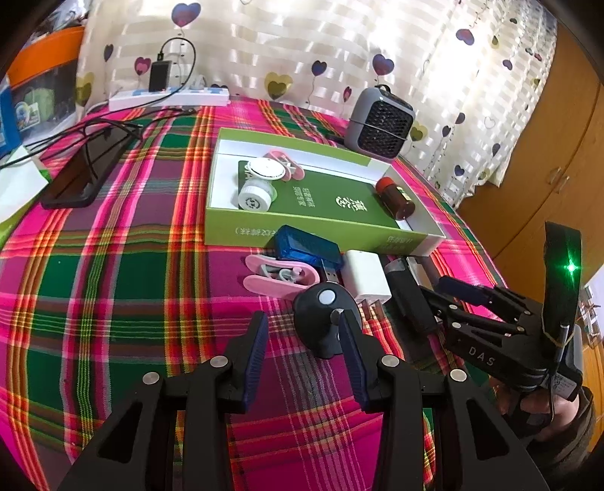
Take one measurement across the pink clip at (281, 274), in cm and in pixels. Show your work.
True span ≈ 2.4 cm
Opposite edges: (277, 297), (284, 261)
Apparent span = √((284 - 277)² + (297 - 261)²) = 37 px
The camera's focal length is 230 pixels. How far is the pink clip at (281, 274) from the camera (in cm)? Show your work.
Distance from the camera = focal length · true span / apparent span = 230 · 2.4 / 37 = 14.9 cm
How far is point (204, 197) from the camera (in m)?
0.189
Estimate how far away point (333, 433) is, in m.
0.105
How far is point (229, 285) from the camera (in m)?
0.146
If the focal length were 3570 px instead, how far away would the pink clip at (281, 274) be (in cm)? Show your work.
Distance from the camera = focal length · true span / apparent span = 3570 · 2.4 / 37 = 231.6 cm
